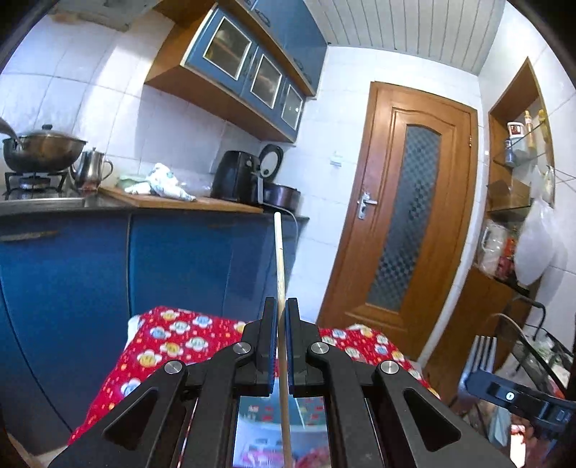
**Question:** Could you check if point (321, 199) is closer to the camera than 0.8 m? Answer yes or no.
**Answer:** No.

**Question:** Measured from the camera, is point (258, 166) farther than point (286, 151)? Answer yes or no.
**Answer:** No.

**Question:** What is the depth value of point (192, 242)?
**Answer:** 0.69 m.

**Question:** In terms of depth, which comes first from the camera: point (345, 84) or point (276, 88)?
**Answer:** Point (276, 88).

